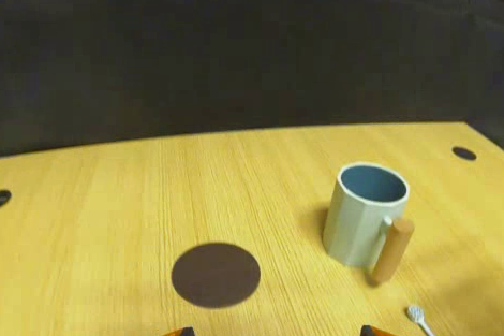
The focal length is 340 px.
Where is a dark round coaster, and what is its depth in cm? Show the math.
Pixel: (215, 274)
Endpoints: (172, 275), (260, 275)
Size in pixels = 260 - 172 = 88 px
Real size ≈ 9.0 cm
Distance = focal length × real size / size in pixels = 340 × 9.0 / 88 = 34.8 cm
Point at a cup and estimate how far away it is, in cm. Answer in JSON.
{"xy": [367, 231], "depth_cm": 31.7}
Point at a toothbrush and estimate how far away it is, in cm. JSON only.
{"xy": [414, 309], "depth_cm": 30.2}
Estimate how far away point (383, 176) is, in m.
0.341
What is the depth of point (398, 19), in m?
0.502
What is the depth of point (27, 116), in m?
0.476
